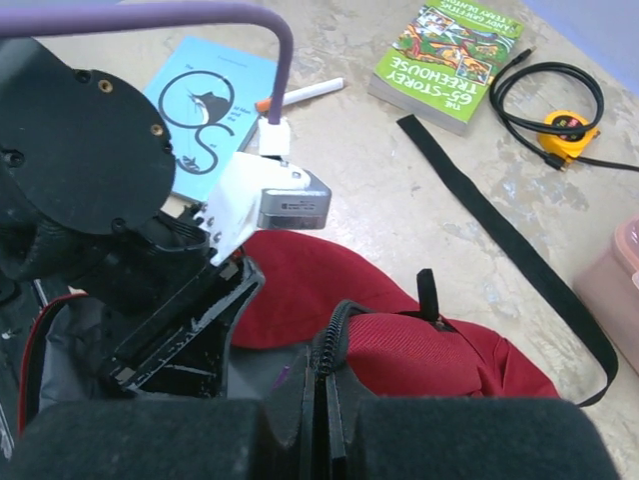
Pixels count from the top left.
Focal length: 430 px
Prompt: Which of the point at [572, 44] and the point at [179, 356] is at the front, depth-wise? Answer in a sentence.
Response: It looks like the point at [179, 356] is nearer.

Prompt: Which of the point at [193, 358] and the point at [236, 91] is at the front, depth-wise? Answer in a sentence.
Response: It looks like the point at [193, 358] is nearer.

Prompt: Which of the point at [419, 250] and the point at [311, 40] is at the front, depth-wise? Answer in a sentence.
Response: It looks like the point at [419, 250] is nearer.

Prompt: Depth to the point at [368, 84], please. Answer in m. Tell me briefly.
Response: About 0.537 m from the camera.

